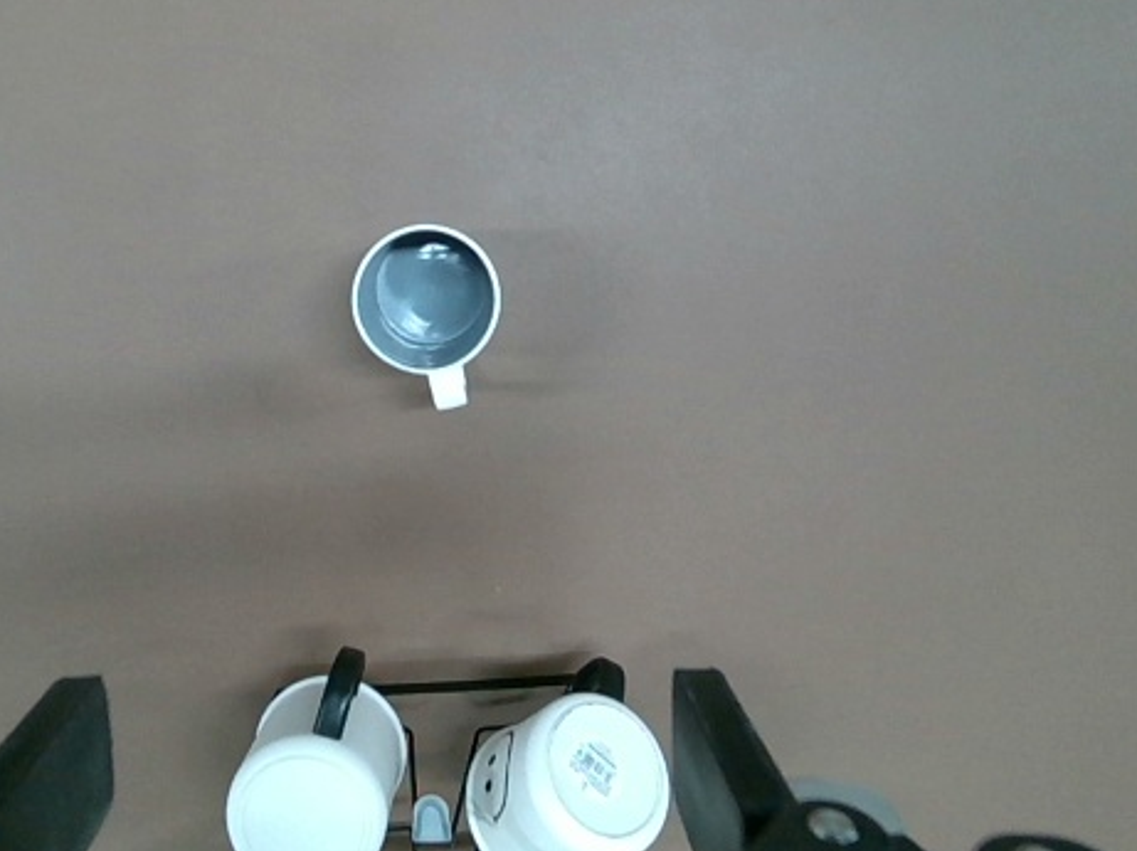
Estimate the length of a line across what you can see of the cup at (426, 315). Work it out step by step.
Physical span ≈ 8.8 cm
Edge pixels: (387, 361), (483, 251)
Span in the image = sqrt((483 - 387)^2 + (361 - 251)^2) = 146 px
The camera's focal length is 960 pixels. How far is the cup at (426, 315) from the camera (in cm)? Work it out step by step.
Depth = focal length * physical span / span in the image = 960 * 8.8 / 146 = 57.9 cm
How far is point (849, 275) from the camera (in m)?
0.61
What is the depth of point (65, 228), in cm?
61.8
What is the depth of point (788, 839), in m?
0.10
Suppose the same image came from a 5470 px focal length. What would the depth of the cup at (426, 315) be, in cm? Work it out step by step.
Depth = focal length * physical span / span in the image = 5470 * 8.8 / 146 = 329.7 cm
